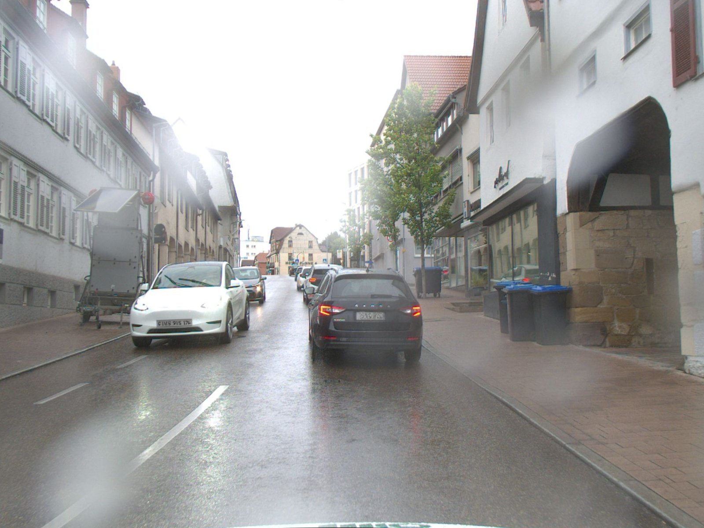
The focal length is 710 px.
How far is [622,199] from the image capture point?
46.6 ft

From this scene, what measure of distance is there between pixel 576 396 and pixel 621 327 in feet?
19.1

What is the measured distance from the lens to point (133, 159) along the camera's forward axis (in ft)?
100

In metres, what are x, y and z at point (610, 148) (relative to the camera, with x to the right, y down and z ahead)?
(4.88, -2.08, 13.54)

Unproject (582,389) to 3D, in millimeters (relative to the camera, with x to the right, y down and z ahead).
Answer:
(2754, 1427, 8561)

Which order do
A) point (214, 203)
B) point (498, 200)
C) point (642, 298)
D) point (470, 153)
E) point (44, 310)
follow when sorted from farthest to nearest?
point (214, 203) > point (470, 153) > point (44, 310) > point (498, 200) > point (642, 298)

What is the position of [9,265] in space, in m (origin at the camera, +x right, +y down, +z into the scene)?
(-8.30, 0.02, 17.03)

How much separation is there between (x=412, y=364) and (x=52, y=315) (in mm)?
13489

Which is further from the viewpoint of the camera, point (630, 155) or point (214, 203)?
point (214, 203)

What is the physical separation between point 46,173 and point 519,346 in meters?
13.9

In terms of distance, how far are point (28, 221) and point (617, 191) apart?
14660 millimetres

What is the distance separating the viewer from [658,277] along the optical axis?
1348cm

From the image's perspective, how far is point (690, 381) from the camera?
8.81 metres

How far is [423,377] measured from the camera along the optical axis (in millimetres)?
10148

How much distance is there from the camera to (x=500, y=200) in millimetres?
17067

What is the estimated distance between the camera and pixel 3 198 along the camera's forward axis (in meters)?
17.1

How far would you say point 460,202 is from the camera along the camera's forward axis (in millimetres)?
31840

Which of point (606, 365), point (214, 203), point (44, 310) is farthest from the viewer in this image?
point (214, 203)

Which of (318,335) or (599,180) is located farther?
(599,180)

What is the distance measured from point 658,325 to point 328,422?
271 inches

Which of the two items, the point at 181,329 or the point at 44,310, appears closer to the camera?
the point at 181,329

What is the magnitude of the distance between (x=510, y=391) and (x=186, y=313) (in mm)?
7304

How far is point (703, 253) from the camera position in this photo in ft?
30.3
